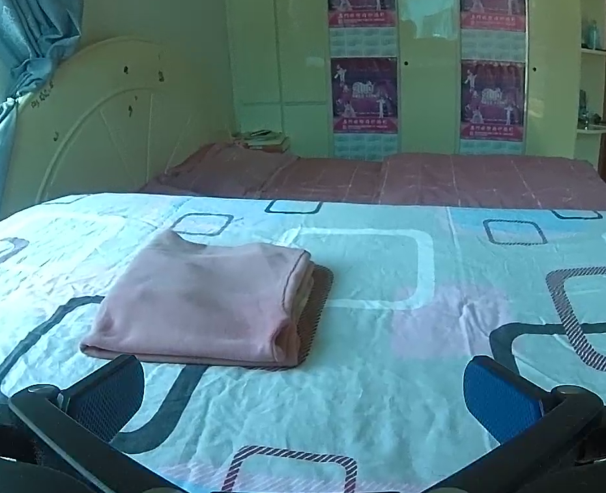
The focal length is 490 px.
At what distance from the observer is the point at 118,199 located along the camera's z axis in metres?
1.05

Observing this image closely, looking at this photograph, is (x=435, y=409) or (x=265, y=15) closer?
(x=435, y=409)

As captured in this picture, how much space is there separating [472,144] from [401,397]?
2.55m

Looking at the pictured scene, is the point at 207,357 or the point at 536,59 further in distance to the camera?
the point at 536,59

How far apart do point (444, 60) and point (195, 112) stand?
1426mm

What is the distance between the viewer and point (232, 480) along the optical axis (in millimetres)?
370

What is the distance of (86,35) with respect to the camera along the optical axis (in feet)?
4.99

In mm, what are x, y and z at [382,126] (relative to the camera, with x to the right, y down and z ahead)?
(473, -709, 2810)

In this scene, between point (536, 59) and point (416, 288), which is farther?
point (536, 59)

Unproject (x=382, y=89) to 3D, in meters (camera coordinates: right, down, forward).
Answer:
(0.462, -0.917, 2.729)

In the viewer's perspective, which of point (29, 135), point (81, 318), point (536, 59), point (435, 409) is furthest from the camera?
point (536, 59)

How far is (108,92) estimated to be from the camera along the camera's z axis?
1624 millimetres

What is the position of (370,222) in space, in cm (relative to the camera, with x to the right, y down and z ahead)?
(12.1, -4.4, 87.4)

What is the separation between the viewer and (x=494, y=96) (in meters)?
2.59

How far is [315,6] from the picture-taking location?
8.531ft

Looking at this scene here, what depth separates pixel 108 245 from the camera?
823mm

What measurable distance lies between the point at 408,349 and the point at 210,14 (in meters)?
2.49

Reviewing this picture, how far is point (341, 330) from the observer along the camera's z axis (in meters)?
0.57

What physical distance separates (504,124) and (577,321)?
7.839 feet

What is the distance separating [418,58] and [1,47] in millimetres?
2191

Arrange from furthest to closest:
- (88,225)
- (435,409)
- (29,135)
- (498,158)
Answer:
(498,158)
(29,135)
(88,225)
(435,409)

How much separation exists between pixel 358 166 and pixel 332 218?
1402 mm

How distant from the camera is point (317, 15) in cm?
262.4
